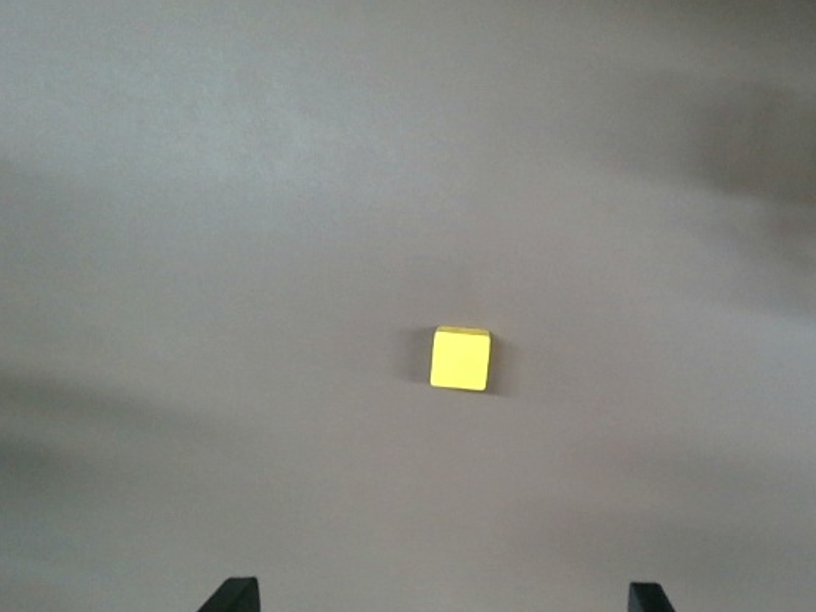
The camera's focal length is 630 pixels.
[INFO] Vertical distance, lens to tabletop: 0.598 m
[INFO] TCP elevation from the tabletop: 0.447 m
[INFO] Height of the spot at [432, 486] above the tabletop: 0.000 m
